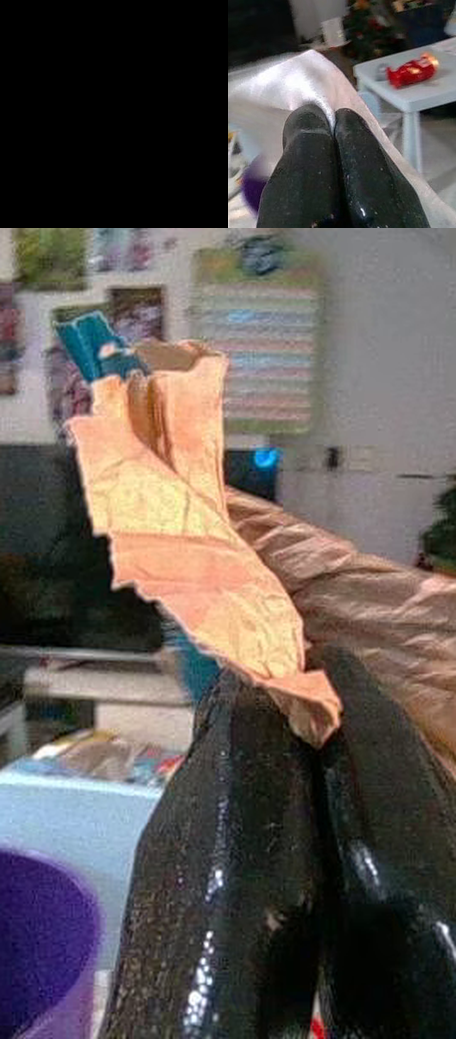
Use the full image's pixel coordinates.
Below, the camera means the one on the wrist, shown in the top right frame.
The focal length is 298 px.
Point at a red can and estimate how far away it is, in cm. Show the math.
Position in the image: (411, 69)
Edge pixels: (388, 80), (438, 62)
Apparent span = sqrt((438 - 388)**2 + (80 - 62)**2) = 53 px
Real span ~ 18.5 cm
Depth = focal length * real span / apparent span = 298 * 18.5 / 53 = 104.0 cm
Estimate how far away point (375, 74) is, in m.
1.231
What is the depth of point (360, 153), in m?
0.067
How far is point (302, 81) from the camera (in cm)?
10.2
